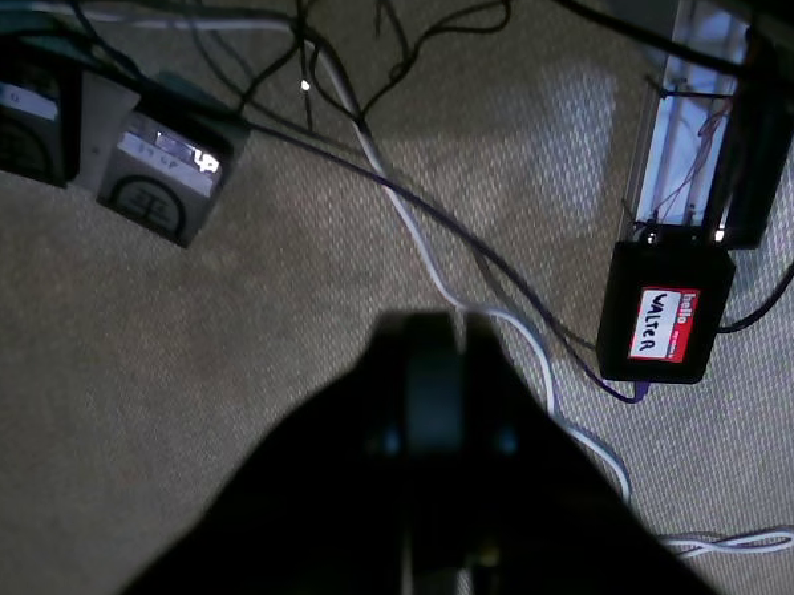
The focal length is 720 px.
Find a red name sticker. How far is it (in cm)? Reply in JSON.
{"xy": [665, 327], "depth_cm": 72.0}
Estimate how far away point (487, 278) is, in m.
0.753
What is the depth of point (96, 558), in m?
1.037
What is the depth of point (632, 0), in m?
0.573
